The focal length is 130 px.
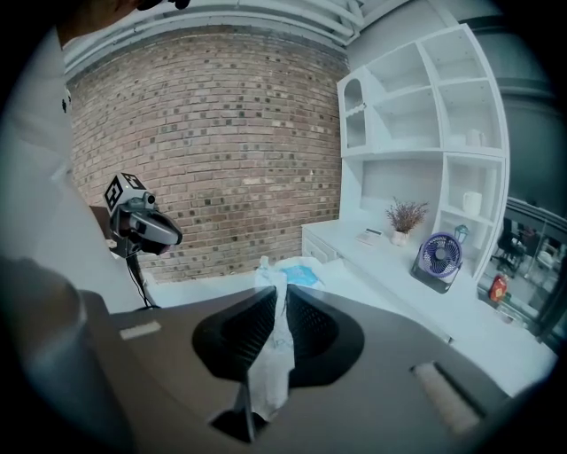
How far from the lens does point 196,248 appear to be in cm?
89.2

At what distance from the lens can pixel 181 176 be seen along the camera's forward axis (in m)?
0.731

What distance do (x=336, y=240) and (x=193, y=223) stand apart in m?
0.950

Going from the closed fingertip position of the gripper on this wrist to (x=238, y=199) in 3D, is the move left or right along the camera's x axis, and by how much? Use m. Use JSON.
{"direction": "left", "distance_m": 0.310}

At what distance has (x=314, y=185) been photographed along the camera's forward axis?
3.541 feet

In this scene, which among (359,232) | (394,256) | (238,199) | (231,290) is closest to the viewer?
(394,256)

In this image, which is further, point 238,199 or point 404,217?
point 238,199

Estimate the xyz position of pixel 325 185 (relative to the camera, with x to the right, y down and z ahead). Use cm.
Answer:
(36.1, -30.8, 111.5)

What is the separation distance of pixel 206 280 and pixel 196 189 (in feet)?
2.423

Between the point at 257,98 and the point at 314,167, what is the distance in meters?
0.673

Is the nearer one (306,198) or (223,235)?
(223,235)

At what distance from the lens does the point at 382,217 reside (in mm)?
931

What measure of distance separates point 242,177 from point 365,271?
0.894m

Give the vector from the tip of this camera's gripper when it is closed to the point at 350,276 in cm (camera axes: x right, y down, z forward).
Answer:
(33.1, 21.5, 48.2)

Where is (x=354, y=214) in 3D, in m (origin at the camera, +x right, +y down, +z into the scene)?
(0.646, -0.065, 1.138)

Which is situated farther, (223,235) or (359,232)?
(223,235)

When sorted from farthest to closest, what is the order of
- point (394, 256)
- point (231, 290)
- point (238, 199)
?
point (231, 290), point (238, 199), point (394, 256)

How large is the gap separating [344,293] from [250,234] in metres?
0.751

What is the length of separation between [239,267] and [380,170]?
139.7 cm

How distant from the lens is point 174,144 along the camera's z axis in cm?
65.2

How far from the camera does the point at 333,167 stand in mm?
1088

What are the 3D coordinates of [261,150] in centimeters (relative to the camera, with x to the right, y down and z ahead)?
(-15.4, -49.4, 86.3)

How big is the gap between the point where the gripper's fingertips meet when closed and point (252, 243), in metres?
0.967

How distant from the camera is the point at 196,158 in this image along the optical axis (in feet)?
2.404

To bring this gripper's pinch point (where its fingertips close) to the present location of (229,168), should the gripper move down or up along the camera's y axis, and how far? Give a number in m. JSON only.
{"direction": "up", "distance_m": 0.409}

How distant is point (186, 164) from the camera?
2.366 ft

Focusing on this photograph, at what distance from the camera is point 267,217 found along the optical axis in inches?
40.15
